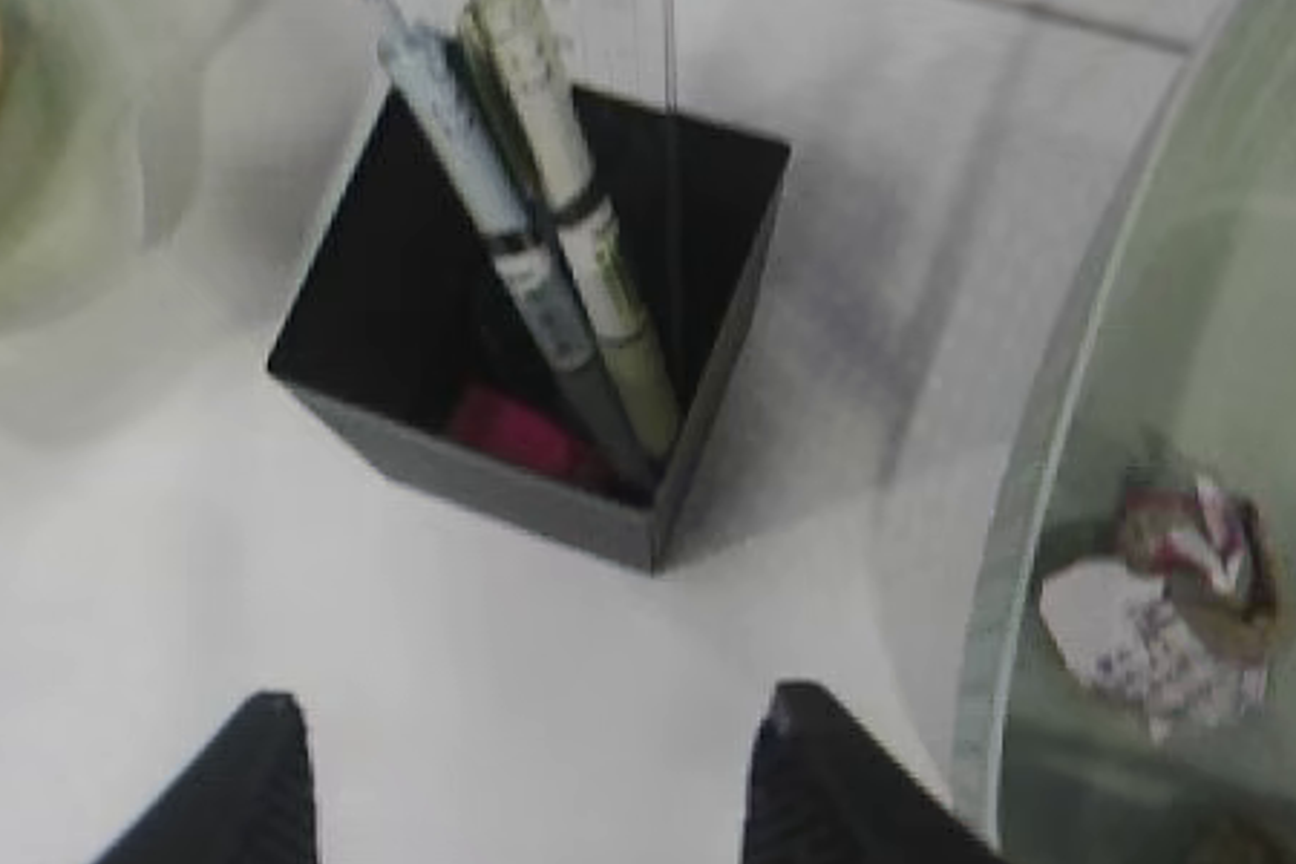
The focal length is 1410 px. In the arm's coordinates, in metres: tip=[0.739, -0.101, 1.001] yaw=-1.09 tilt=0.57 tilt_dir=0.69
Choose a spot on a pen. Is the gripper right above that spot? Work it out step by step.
Pen: at (416, 56)
Where the gripper would land: (621, 651)
Error right in the image: about -0.030 m
Error up in the image: about 0.105 m
Image right, in the arm's axes = (cos(yaw), sin(yaw)) = (cos(-1.09), sin(-1.09)) = (0.462, -0.887)
Image up, in the arm's axes = (-sin(yaw), cos(yaw)) = (0.887, 0.462)
Move = error right * image right + error up * image up = -0.030 * (0.462, -0.887) + 0.105 * (0.887, 0.462) = (0.079, 0.075) m
New position = tip + move = (0.739, -0.101) + (0.079, 0.075) = (0.818, -0.026) m
Length of the move = sqrt(0.079^2 + 0.075^2) = 0.109 m
Lined up (within 0.02 m)? 0.109 >= 0.02, so no
